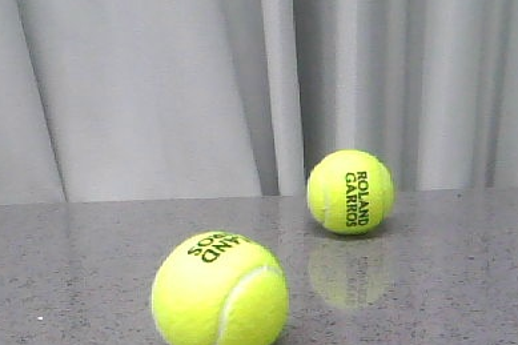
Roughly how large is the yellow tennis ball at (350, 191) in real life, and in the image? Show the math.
Physical span ≈ 6.6 cm
Edges: (308, 191), (393, 191)
Apparent span = 393 - 308 = 85 px
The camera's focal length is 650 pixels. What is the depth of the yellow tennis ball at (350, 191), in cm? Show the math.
Distance from the camera = focal length * physical span / apparent span = 650 * 6.6 / 85 = 50.5 cm
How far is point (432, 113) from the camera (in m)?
0.630
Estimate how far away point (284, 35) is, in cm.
60.4
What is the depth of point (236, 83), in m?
0.625
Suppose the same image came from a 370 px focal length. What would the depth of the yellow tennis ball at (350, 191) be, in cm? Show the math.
Distance from the camera = focal length * physical span / apparent span = 370 * 6.6 / 85 = 28.7 cm
